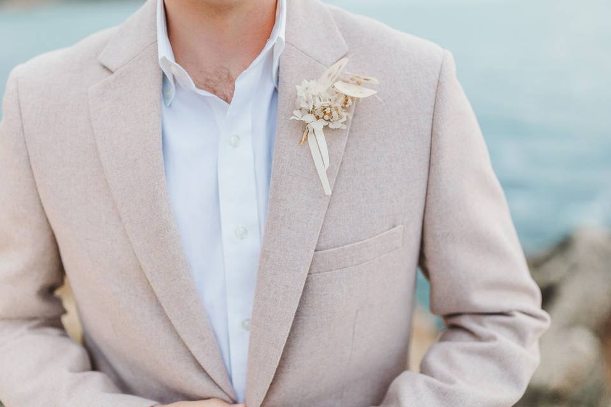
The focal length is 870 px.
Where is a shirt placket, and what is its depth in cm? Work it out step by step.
Pixel: (239, 222)
Opposite edges: (237, 82), (239, 398)
Size in pixels = √((239 - 237)² + (398 - 82)²) = 316 px
Actual size ≈ 33.7 cm
Depth = focal length × actual size / size in pixels = 870 × 33.7 / 316 = 92.8 cm
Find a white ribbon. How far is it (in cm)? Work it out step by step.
Pixel: (320, 158)
Opposite edges: (315, 129), (327, 194)
Size in pixels = √((327 - 315)² + (194 - 129)²) = 66 px
Actual size ≈ 6.9 cm
Depth = focal length × actual size / size in pixels = 870 × 6.9 / 66 = 91.0 cm
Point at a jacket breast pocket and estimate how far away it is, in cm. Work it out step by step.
Pixel: (357, 252)
Opposite edges: (310, 267), (402, 236)
Size in pixels = √((402 - 310)² + (267 - 236)²) = 97 px
Actual size ≈ 10.3 cm
Depth = focal length × actual size / size in pixels = 870 × 10.3 / 97 = 92.4 cm
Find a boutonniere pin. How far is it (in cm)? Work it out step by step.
Pixel: (328, 110)
Opposite edges: (325, 194), (344, 58)
Size in pixels = √((344 - 325)² + (194 - 58)²) = 137 px
Actual size ≈ 14.2 cm
Depth = focal length × actual size / size in pixels = 870 × 14.2 / 137 = 90.2 cm
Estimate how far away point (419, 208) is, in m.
0.95
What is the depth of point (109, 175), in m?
0.91
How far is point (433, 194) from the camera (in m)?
0.94
